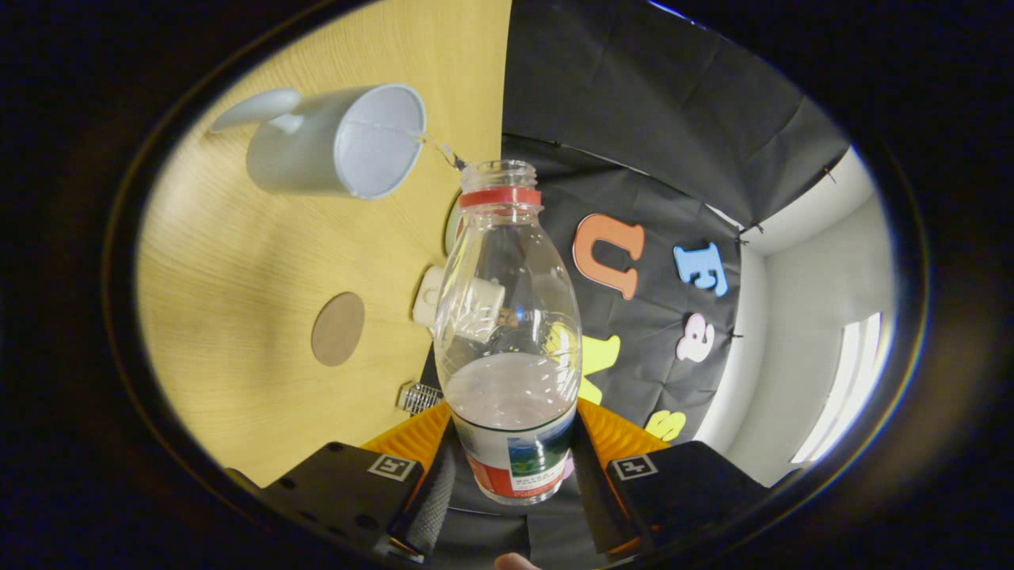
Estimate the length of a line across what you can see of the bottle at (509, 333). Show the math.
Physical size ≈ 5.7 cm
Endpoints: (434, 333), (580, 333)
Size in pixels = 580 − 434 = 146 px
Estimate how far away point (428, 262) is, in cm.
51.4
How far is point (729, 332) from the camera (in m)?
1.01
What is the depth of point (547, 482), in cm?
10.5
